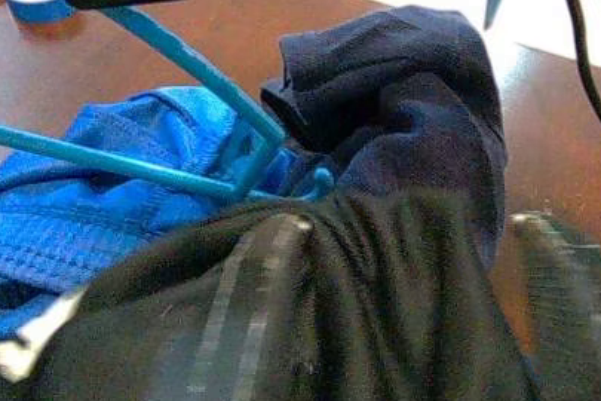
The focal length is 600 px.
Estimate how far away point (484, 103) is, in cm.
27.9
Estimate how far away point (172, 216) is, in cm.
24.7
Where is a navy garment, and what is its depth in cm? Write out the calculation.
Location: (389, 92)
Edges: (280, 49), (505, 156)
Size in the image = sqrt((505 - 280)^2 + (156 - 49)^2) = 249 px
Actual size ≈ 11.7 cm
Distance = focal length * actual size / size in the image = 600 * 11.7 / 249 = 28.2 cm
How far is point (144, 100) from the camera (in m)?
0.305
